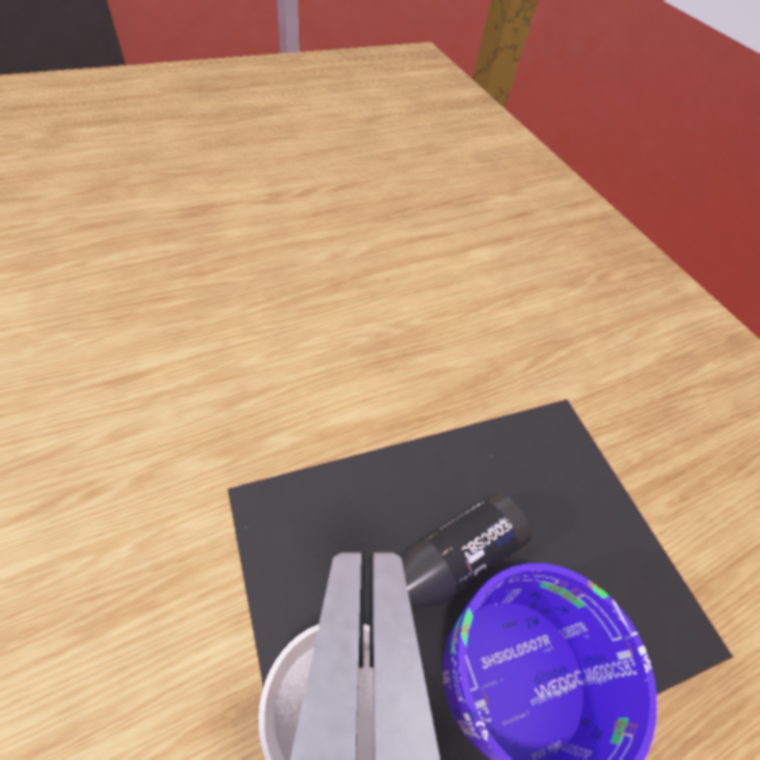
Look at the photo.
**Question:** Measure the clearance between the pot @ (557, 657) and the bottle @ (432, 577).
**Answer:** 1.1cm

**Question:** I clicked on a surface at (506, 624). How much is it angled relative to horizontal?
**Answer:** 0°

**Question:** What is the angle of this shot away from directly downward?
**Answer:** 36°

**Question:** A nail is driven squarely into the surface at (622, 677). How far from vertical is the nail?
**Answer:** 85°

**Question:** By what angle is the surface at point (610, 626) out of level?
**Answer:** 86°

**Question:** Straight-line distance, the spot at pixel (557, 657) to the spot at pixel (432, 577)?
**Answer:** 12.1cm

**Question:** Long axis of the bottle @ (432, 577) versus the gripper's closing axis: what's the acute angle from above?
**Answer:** 32°

